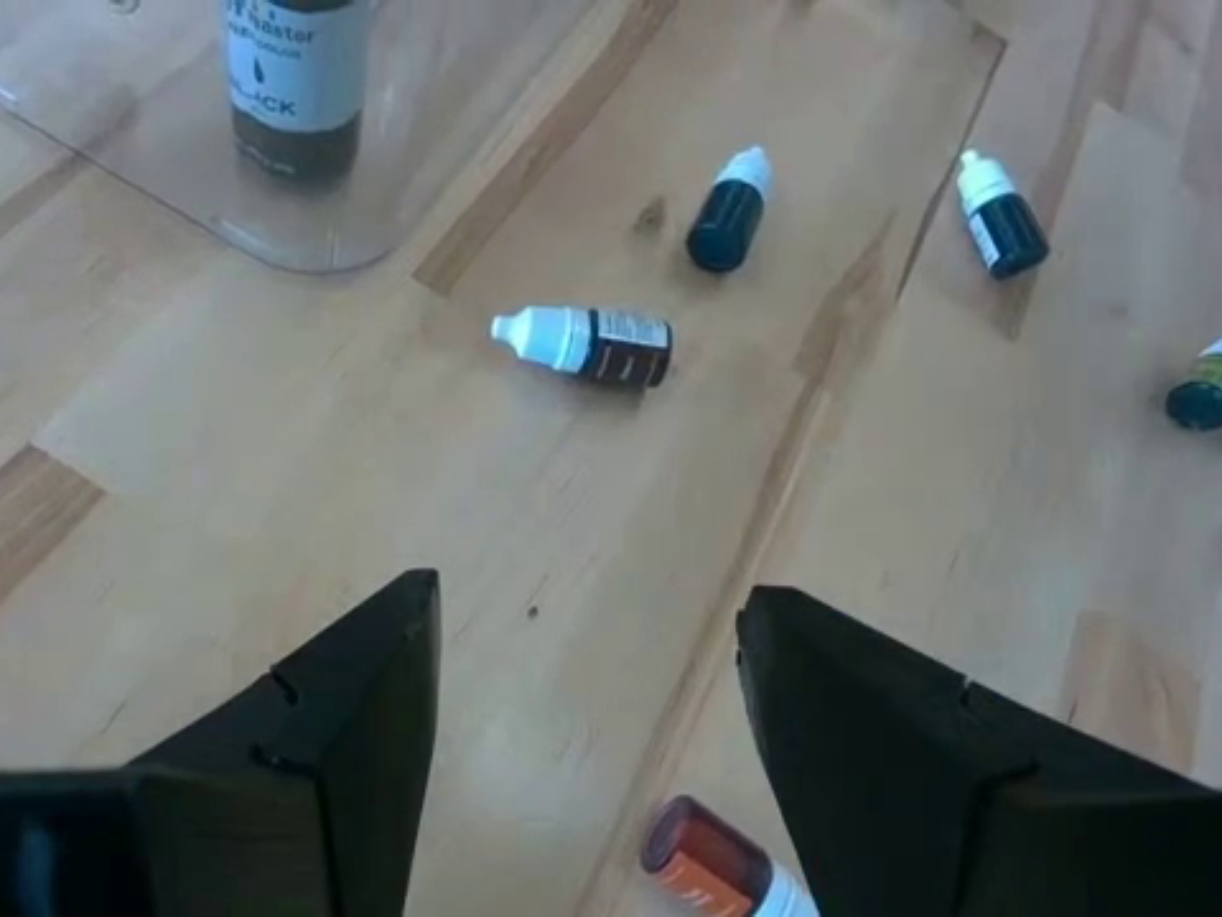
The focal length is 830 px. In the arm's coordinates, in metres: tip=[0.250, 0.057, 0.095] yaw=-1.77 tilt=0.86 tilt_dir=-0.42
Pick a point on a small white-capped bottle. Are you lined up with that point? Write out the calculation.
Small white-capped bottle: pixel (604, 345)
Where the gripper would land if it went straight down: (467, 734)
Gap right in the picture: about 0.029 m
Gap up in the picture: about 0.098 m
Picture right, in the arm's axes = (cos(yaw), sin(yaw)) = (cos(-1.77), sin(-1.77)) = (-0.198, -0.980)
Picture up, in the arm's axes = (-sin(yaw), cos(yaw)) = (0.980, -0.198)
Move = gap right * picture right + gap up * picture up = 0.029 * (-0.198, -0.980) + 0.098 * (0.980, -0.198) = (0.090, -0.048) m
New position = tip + move = (0.250, 0.057) + (0.090, -0.048) = (0.340, 0.009) m
Distance to move = sqrt(0.090^2 + (-0.048)^2) = 0.102 m
Lined up (within 0.02 m)? 0.102 >= 0.02, so no
